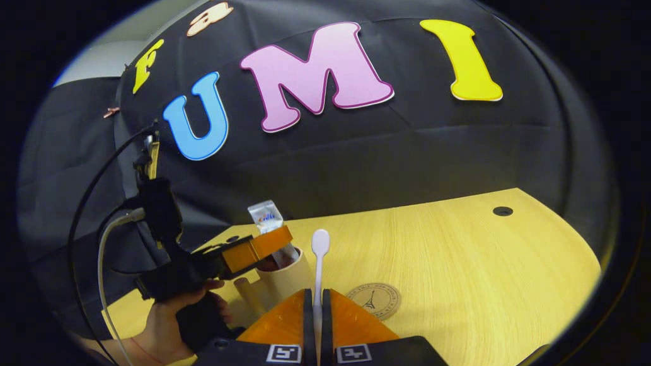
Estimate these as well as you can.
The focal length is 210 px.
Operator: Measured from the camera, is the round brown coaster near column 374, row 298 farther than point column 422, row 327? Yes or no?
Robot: yes
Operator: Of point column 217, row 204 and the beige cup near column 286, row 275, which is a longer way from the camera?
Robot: point column 217, row 204
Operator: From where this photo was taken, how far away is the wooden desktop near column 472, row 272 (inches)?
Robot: 8.1 inches
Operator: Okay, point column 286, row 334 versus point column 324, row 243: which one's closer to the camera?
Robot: point column 286, row 334
